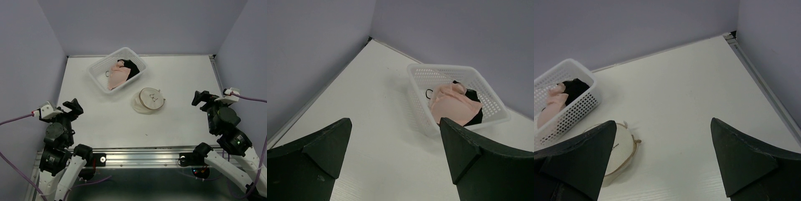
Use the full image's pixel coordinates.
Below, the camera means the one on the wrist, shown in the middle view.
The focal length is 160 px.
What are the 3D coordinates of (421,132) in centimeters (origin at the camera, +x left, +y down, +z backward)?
(-6.4, 9.4, -52.3)

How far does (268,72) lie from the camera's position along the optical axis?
0.311 m

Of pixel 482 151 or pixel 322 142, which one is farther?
pixel 322 142

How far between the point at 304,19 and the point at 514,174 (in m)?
0.416

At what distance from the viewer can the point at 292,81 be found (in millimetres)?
391

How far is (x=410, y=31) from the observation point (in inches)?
27.32

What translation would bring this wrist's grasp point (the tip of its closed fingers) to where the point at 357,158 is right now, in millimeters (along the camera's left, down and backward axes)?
(103, 122, -259)

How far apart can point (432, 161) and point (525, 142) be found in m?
0.474

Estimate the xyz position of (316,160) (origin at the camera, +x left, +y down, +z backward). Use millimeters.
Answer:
(47, 32, -90)

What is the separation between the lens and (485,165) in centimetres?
7.1

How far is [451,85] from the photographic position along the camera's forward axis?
24.53 inches

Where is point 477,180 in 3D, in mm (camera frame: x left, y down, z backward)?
(-37, 38, -79)

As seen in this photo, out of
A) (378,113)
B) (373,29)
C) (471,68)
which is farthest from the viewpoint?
(373,29)

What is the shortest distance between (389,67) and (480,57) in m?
0.379

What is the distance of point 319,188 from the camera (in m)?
0.093

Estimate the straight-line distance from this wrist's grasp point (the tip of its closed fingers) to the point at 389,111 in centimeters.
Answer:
38.2

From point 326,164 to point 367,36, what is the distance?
2.435 feet

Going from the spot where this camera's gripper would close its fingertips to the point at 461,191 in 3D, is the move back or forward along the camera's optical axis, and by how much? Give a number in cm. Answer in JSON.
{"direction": "back", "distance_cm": 4.9}

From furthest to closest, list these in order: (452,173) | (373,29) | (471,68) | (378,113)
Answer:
1. (373,29)
2. (471,68)
3. (378,113)
4. (452,173)

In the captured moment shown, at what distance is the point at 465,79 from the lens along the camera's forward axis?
0.698m

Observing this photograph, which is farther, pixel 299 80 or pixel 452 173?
pixel 299 80

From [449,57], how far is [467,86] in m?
0.148

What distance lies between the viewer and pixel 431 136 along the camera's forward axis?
0.526m

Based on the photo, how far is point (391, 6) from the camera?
64.5 cm

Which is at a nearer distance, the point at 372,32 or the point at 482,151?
the point at 482,151

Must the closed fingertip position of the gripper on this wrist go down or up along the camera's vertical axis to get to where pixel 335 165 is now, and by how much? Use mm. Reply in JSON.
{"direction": "down", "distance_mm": 28}

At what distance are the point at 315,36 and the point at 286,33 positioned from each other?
90mm
